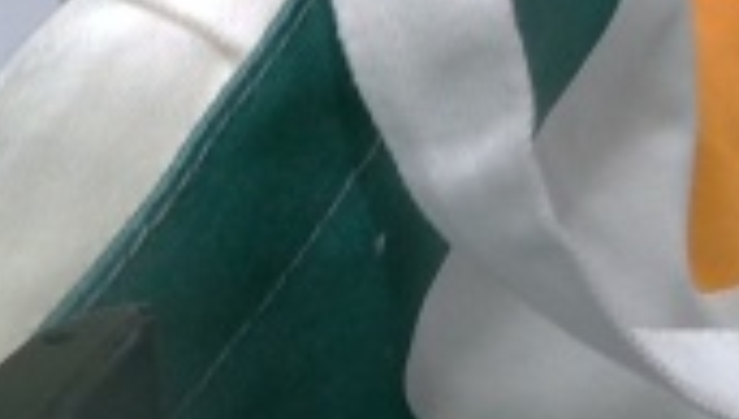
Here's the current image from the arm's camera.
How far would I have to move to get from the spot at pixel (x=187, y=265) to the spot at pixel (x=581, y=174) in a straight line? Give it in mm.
around 87mm
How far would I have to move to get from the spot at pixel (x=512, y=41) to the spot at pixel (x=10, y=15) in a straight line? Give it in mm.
around 415mm
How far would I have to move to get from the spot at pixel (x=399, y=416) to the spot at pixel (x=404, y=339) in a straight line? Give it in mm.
around 21mm
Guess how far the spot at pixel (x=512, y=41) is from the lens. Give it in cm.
around 11.4cm
